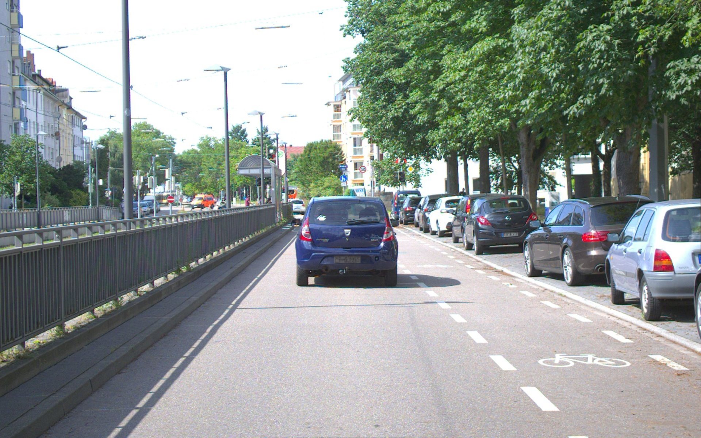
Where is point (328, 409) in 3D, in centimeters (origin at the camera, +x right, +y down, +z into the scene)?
(-14, 139, 901)

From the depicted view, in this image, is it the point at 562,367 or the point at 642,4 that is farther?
the point at 642,4

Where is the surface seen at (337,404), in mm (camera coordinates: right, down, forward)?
(-81, 1369, 9067)

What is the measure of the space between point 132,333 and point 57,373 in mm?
2879

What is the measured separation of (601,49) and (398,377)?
15.2 meters

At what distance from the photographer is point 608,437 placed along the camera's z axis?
26.3ft

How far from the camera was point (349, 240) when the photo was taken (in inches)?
781

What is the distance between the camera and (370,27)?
63.3 metres

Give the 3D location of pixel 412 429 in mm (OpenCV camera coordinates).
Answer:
(415, 1388, 8127)

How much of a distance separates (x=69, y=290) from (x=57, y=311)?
429 millimetres

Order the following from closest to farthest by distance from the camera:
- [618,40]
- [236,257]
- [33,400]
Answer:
1. [33,400]
2. [618,40]
3. [236,257]

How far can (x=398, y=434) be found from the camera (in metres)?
7.97

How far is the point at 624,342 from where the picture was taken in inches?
510

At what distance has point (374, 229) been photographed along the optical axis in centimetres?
1984

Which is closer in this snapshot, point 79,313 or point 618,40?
point 79,313

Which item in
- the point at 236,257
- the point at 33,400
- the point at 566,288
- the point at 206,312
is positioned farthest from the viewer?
the point at 236,257

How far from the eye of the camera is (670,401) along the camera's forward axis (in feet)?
30.5

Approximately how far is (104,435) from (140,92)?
8881mm

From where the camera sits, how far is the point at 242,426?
8217 mm

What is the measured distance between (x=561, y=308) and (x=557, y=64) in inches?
421

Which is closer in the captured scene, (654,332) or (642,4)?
(654,332)

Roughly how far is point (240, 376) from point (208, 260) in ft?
40.1

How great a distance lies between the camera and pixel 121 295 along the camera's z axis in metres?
13.8
